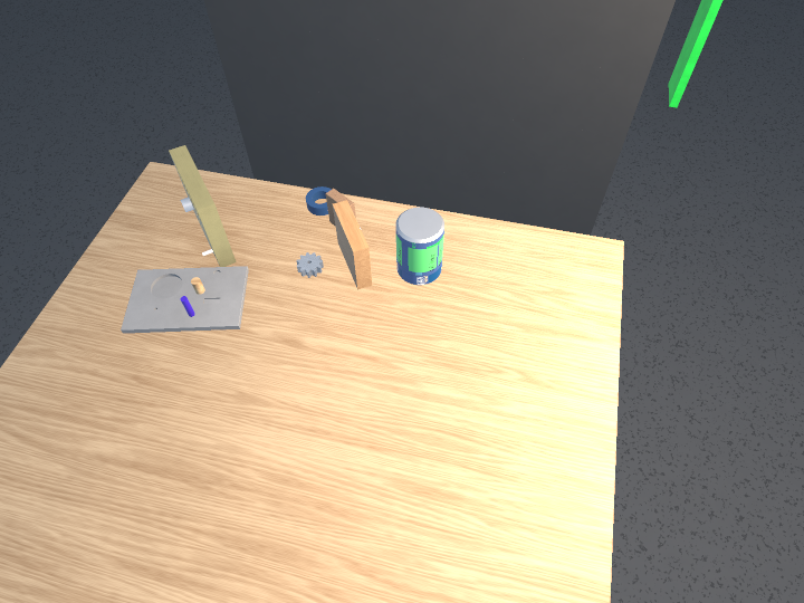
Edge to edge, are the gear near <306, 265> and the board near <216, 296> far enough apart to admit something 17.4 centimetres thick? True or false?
False
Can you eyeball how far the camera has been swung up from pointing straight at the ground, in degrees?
36
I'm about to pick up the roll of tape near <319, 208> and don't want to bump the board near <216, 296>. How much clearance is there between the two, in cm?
15.8
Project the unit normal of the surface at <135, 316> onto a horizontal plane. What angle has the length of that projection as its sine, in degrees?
0
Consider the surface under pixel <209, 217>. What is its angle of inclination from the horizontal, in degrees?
90
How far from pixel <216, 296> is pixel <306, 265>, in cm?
15.1
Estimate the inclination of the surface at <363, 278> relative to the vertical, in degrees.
0
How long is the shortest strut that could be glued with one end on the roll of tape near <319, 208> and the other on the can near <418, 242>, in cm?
16.4
